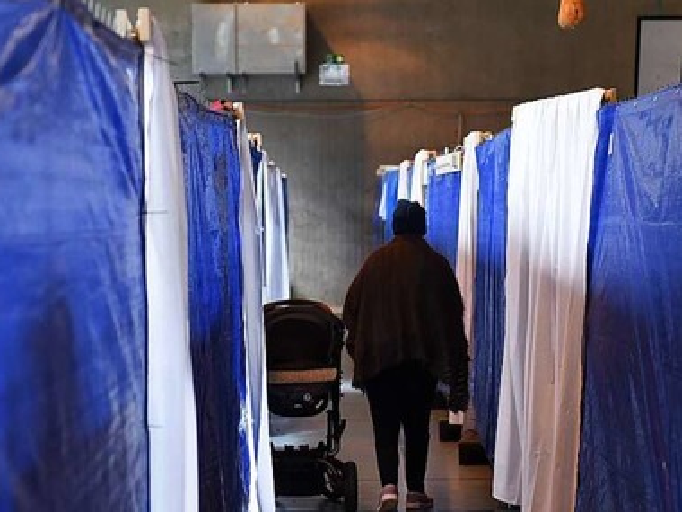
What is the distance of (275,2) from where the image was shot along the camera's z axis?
18304 mm

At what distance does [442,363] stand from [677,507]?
3108mm

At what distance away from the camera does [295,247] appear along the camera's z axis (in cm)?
1871

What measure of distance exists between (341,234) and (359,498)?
10947 mm

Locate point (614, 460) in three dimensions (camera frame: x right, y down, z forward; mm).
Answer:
(1005, 751, 4905)

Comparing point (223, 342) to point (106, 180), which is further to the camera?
point (223, 342)

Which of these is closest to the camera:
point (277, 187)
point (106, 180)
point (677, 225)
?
point (106, 180)

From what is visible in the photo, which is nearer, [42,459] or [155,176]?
[42,459]

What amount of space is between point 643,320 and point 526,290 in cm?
189

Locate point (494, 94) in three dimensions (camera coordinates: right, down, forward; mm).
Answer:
(2152, -2265, 18668)

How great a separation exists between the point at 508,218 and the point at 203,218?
223 cm

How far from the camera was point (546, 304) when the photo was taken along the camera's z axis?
19.2 feet

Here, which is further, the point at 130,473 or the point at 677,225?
the point at 677,225

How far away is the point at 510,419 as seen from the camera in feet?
21.9

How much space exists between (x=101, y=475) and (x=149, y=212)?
82 cm

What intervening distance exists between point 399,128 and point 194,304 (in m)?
14.3

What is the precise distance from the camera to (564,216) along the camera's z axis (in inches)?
220

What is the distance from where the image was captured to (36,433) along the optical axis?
243cm

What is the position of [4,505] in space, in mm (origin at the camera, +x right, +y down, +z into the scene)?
(-553, 410, 2207)

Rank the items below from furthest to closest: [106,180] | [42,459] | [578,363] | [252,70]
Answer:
[252,70] → [578,363] → [106,180] → [42,459]

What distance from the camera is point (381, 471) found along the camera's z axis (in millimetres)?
7411

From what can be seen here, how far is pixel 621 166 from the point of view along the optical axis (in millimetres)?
4791

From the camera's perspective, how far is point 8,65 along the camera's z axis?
224 cm
